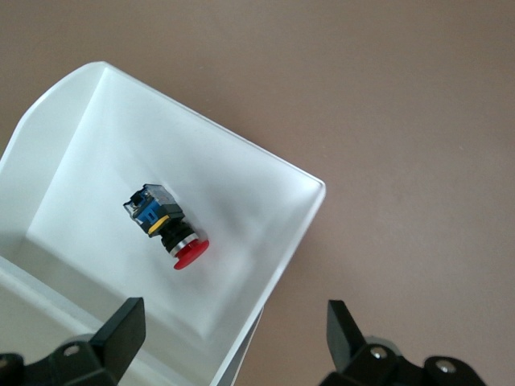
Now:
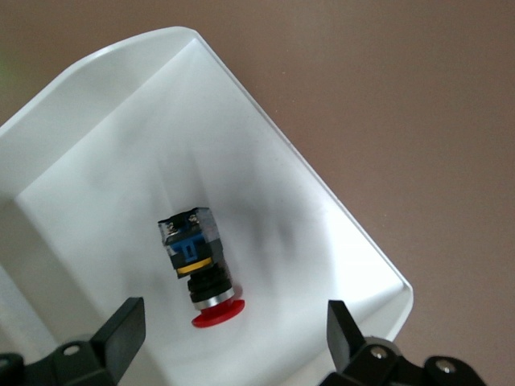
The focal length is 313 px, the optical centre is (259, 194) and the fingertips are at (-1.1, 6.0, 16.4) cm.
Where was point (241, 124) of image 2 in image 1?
[161, 115]
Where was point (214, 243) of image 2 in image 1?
[169, 205]
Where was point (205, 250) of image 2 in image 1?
[161, 211]
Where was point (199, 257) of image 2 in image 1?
[158, 217]
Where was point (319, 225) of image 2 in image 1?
[244, 165]
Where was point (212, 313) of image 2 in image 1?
[185, 255]
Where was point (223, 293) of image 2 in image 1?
[187, 237]
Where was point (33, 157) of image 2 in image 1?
[25, 196]
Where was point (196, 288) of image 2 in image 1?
[166, 240]
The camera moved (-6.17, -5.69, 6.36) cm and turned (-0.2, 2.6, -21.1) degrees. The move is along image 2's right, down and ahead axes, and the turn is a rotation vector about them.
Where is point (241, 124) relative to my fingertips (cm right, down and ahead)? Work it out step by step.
Match in image 1: (161, 115)
Lens distortion: small
Corrected for the turn = (161, 115) rotated by (0.2, -2.6, 21.1) degrees = (181, 80)
Parallax in x = 181 - 241 = -60 px
Pixels from centre = 181 - 259 = -78 px
Depth = (focal length · move right - pixels from centre · move ahead) / parallax = (313 · (-6.17) - (-78) · 6.36) / (-60) = (-1931.21 - (-496.08)) / (-60) = -1435.13 / (-60) = 23.9 cm
Right of the camera = (x - centre x) · depth / focal length = (241 - 259) · 23.9 / 313 = -1.4 cm
Down from the camera = (y - centre y) · depth / focal length = (124 - 194) · 23.9 / 313 = -5.3 cm
Offset = (right, down, depth) - fingertips = (-1.4, -5.3, 23.9) - (-1.1, 6.0, 16.4) = (-0.3, -11.3, 7.5) cm
Would the fingertips close on that exact spot? no
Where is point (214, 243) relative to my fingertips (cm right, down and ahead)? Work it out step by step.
Match in image 1: (169, 205)
Lens distortion: small
Corrected for the turn = (169, 205) rotated by (0.2, -2.6, 21.1) degrees = (156, 168)
Parallax in y = 168 - 243 = -75 px
Pixels from centre = 168 - 194 = -26 px
Depth = (focal length · move down - pixels from centre · move ahead) / parallax = (313 · (-5.69) - (-26) · 6.36) / (-75) = (-1780.97 - (-165.36)) / (-75) = -1615.61 / (-75) = 21.5 cm
Right of the camera = (x - centre x) · depth / focal length = (214 - 259) · 21.5 / 313 = -3.1 cm
Down from the camera = (y - centre y) · depth / focal length = (243 - 194) · 21.5 / 313 = 3.4 cm
Offset = (right, down, depth) - fingertips = (-3.1, 3.4, 21.5) - (-1.1, 6.0, 16.4) = (-2.0, -2.6, 5.1) cm
Would the fingertips close on that exact spot? no
